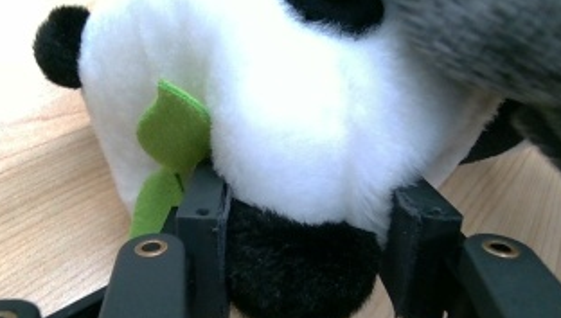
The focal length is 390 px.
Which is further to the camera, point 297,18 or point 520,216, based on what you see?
point 520,216

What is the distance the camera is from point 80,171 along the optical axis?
15.0 cm

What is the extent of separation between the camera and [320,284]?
0.297 ft

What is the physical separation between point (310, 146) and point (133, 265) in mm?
45

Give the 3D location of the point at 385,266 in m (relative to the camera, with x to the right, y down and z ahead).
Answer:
(0.024, 0.025, 0.089)

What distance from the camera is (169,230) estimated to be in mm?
87

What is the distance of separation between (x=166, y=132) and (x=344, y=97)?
4.7 centimetres

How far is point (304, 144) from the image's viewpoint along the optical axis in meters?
0.089

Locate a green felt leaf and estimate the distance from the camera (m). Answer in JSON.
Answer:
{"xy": [173, 133], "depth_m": 0.099}

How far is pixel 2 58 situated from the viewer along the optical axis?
17.3 centimetres

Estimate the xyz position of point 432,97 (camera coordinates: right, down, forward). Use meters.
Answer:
(0.035, -0.014, 0.094)

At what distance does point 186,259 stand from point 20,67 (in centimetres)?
15.8

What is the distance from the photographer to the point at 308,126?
0.292ft

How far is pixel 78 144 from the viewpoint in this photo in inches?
6.20

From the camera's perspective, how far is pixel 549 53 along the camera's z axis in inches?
2.83

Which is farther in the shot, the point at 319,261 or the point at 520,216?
the point at 520,216

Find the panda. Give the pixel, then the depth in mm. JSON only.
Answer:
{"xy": [293, 117], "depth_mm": 89}

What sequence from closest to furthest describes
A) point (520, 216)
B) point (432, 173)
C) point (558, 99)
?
point (558, 99) < point (432, 173) < point (520, 216)
